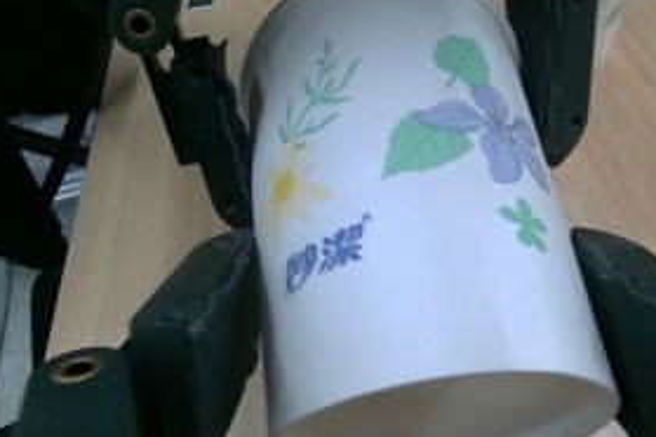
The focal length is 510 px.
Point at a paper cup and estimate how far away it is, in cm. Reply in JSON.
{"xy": [438, 372], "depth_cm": 5.8}
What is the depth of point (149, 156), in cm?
30.9
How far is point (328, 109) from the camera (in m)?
0.082
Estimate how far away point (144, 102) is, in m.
0.342
